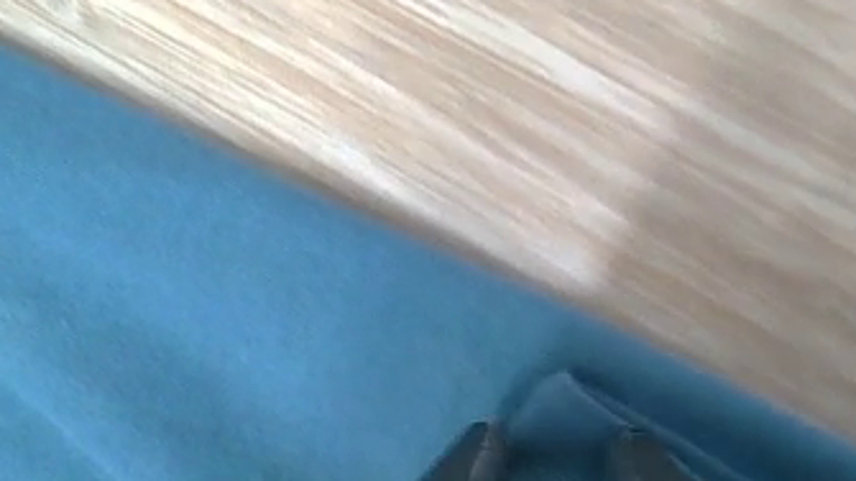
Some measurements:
left/right shift for the slate blue-grey t-shirt seen at (57, 385) (cm; count right as positive): -8.4
TCP approach offset of the slate blue-grey t-shirt seen at (57, 385) (cm): 1.8
